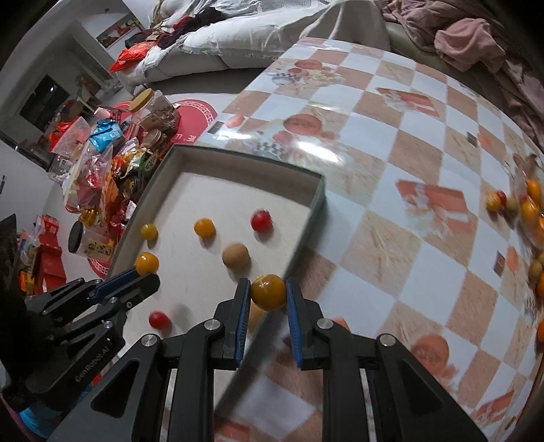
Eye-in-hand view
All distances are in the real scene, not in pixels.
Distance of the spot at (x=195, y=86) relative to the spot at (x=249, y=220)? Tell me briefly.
Just about 1783 millimeters.

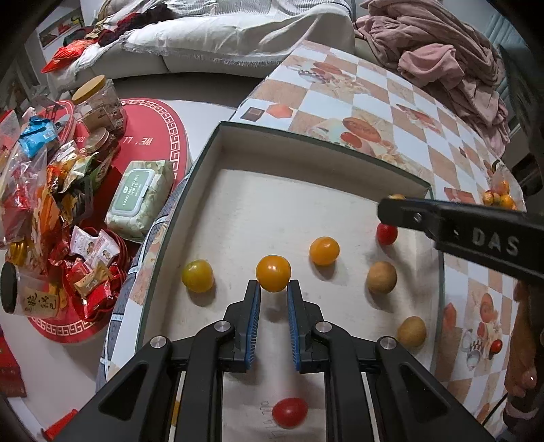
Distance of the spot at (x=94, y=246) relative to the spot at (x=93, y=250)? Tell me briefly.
Just about 7 millimeters.

